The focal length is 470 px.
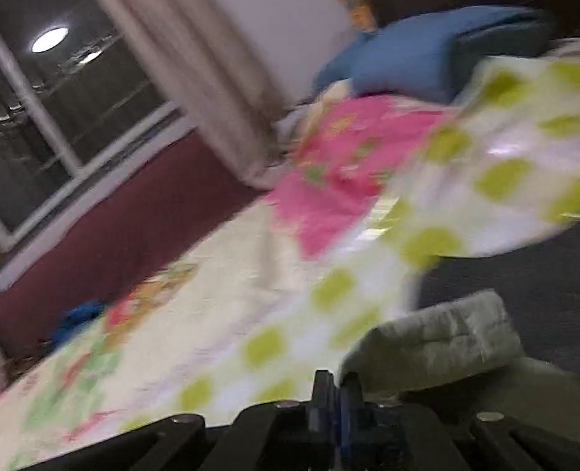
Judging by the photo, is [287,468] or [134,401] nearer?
[287,468]

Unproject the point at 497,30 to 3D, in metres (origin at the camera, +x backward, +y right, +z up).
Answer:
(-0.499, 0.250, 0.261)

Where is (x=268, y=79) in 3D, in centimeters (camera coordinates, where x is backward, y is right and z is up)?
(-219.1, -11.4, 76.3)

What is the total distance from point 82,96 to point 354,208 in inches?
86.41

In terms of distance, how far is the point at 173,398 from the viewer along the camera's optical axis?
58.5 centimetres

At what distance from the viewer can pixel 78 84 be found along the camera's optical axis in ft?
7.54

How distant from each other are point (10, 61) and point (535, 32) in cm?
267.6

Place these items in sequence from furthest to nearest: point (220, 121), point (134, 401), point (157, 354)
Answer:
point (220, 121), point (157, 354), point (134, 401)

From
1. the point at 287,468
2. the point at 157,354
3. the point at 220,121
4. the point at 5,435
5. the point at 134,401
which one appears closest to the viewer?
the point at 287,468

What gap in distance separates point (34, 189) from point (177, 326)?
212.3 cm

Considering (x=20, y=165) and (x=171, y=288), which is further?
(x=20, y=165)

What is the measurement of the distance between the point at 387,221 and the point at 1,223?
261.7 cm

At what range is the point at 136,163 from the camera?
2265mm

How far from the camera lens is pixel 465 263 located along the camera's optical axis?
1.058 ft

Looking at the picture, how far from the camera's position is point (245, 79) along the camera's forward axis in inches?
83.57

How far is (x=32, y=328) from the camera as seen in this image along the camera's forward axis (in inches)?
85.98

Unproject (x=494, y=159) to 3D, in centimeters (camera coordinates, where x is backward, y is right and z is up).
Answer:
(-46.2, 21.7, 8.5)

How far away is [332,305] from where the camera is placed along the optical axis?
0.53 metres

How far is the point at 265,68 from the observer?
2.19 m

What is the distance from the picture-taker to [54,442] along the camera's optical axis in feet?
2.20

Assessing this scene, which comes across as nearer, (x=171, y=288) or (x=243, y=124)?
(x=171, y=288)

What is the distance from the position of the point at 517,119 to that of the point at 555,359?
339 millimetres

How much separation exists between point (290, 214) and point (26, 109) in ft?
7.30
